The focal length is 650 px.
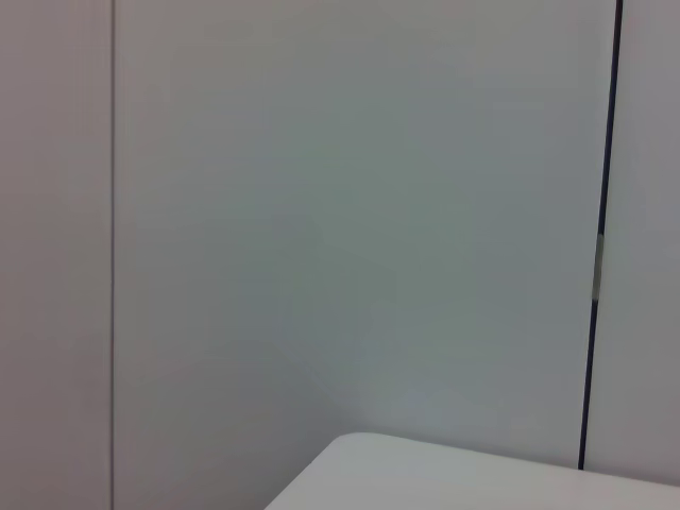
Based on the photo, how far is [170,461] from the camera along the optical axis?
1.947ft

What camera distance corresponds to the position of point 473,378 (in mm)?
493

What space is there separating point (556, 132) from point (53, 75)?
0.427m

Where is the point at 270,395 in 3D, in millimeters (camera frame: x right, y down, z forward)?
(-53, 118, 551)

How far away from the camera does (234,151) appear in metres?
0.532

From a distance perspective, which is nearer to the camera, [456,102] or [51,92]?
[456,102]

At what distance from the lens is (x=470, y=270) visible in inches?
19.00

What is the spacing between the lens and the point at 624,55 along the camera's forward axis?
1.415 feet

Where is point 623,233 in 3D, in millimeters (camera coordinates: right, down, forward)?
(198, -17, 446)

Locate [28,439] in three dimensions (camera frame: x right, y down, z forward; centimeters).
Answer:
(-29.9, 17.8, 64.1)

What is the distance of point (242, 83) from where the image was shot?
522mm

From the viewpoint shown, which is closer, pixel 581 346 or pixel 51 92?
pixel 581 346

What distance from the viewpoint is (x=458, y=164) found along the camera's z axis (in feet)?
1.558

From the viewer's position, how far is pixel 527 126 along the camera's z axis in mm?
456

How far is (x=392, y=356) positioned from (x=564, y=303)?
13.5 centimetres

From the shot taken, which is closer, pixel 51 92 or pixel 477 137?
pixel 477 137

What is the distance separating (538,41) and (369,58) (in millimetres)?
120

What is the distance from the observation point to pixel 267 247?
533 millimetres

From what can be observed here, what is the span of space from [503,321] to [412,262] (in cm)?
7.9

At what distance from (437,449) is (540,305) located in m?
0.134

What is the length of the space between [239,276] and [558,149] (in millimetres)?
269
